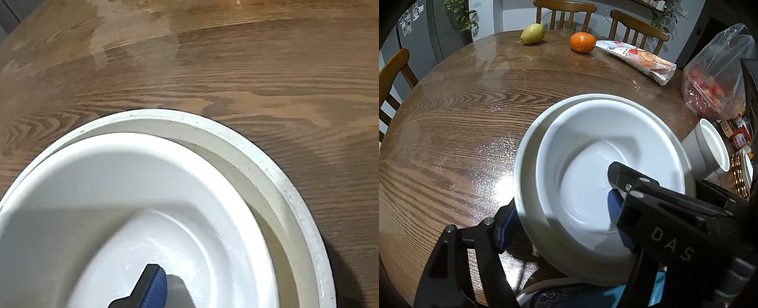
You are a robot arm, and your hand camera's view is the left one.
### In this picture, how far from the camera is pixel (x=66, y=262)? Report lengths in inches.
5.1 in

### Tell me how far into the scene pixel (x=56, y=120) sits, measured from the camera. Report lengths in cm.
23.9 cm

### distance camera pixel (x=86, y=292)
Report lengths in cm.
13.0 cm

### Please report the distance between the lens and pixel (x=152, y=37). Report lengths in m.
0.253 m

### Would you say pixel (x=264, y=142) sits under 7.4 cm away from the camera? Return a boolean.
false

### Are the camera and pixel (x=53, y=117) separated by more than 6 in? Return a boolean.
true

